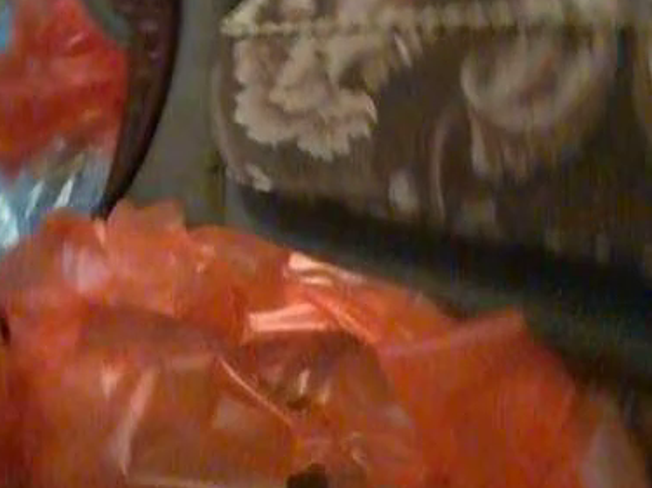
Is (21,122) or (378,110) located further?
(21,122)

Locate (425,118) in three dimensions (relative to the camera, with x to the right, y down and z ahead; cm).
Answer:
(10.2, -9.7, 61.2)

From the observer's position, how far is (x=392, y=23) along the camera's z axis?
626 mm

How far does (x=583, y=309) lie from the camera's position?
25.94 inches

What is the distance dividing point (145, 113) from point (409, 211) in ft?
1.481

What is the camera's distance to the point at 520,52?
1.875 feet

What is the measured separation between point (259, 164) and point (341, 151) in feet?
0.376

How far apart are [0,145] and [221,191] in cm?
45.0

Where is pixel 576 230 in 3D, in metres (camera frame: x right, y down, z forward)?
(0.237, -0.009, 0.557)

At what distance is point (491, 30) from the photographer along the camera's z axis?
58.3 centimetres

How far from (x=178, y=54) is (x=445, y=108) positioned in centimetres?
41.6

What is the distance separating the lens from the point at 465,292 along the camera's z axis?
71.4 centimetres

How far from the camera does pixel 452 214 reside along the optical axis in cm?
61.1

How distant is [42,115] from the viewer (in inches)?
38.59

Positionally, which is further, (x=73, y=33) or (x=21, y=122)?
(x=73, y=33)

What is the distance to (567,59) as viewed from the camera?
0.555 meters

